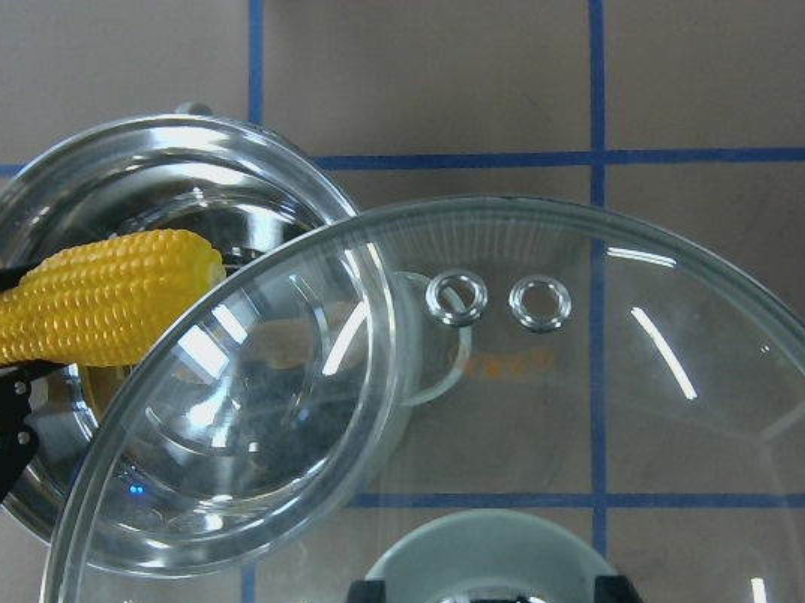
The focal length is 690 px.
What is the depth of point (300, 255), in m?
0.211
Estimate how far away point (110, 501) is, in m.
0.204
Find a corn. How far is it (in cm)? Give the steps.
Pixel: (98, 300)
Opposite edges: (77, 246), (94, 365)
Span in pixels = √((94 − 77)² + (365 − 246)²) = 120 px
True span ≈ 5.0 cm
Depth = focal length × true span / span in pixels = 690 × 5.0 / 120 = 28.8 cm
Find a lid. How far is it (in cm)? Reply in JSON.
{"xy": [651, 468], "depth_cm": 46.8}
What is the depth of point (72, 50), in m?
0.497
